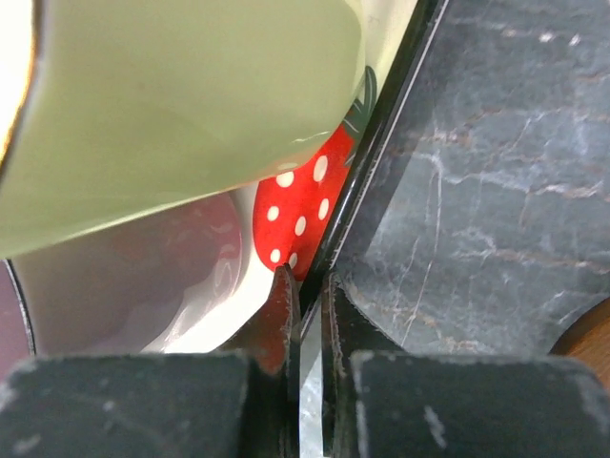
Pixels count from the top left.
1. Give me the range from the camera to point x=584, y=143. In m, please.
Point x=584, y=143 sits 0.112m from the camera.
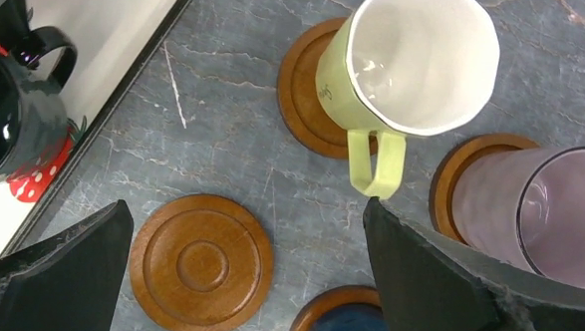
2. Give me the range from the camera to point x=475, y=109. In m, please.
Point x=475, y=109 sits 0.234m from the camera.
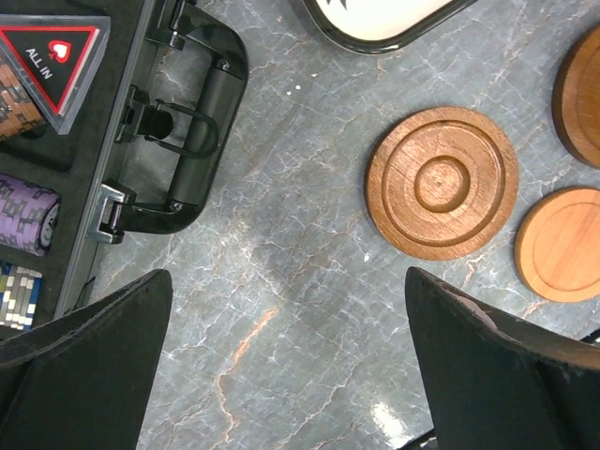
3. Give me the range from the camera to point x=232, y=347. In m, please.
Point x=232, y=347 sits 0.314m from the camera.
